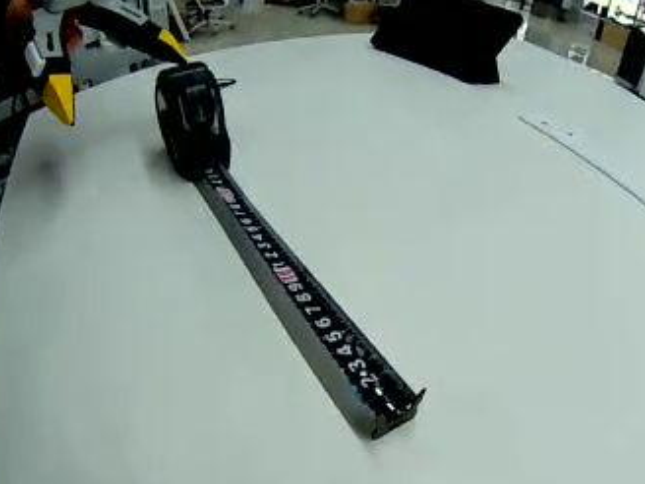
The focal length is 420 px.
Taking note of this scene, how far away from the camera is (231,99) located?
472mm

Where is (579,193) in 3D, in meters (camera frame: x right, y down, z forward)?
(0.239, -0.056, 0.341)

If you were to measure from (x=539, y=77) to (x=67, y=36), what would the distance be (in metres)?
0.73

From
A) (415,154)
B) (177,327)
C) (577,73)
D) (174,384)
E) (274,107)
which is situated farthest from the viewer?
(577,73)

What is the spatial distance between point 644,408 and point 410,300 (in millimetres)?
157

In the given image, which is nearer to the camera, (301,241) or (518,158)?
(301,241)

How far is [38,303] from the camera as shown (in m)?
0.23

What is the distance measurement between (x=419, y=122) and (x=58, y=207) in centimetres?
35.8

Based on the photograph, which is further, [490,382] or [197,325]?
[197,325]

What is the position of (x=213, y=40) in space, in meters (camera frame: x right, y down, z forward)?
(-1.132, -2.170, 3.947)

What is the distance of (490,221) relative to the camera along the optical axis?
0.29m

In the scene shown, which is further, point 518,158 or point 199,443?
point 518,158

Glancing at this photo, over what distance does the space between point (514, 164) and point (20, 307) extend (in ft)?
1.40

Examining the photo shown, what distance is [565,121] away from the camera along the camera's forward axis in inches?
19.40

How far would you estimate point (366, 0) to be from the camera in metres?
4.58

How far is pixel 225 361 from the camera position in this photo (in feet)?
0.65

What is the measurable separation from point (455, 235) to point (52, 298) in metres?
0.28

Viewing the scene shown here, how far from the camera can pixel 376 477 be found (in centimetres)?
15.3

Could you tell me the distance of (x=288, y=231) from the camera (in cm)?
27.7

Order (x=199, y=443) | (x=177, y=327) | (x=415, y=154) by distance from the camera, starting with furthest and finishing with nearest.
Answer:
(x=415, y=154) → (x=177, y=327) → (x=199, y=443)

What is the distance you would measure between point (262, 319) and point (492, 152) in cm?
29.1

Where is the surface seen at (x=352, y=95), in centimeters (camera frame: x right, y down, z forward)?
(3.5, -17.7, 47.8)

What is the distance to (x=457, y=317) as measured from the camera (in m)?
0.22
